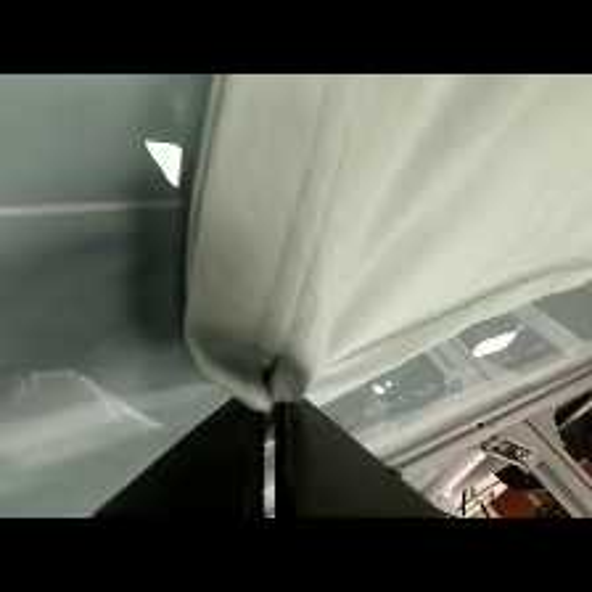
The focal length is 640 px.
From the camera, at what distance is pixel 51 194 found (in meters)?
0.094

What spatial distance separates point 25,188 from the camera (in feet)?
0.299

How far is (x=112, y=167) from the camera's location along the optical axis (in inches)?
3.80

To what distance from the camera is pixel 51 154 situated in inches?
3.52

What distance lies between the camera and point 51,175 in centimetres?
9.2
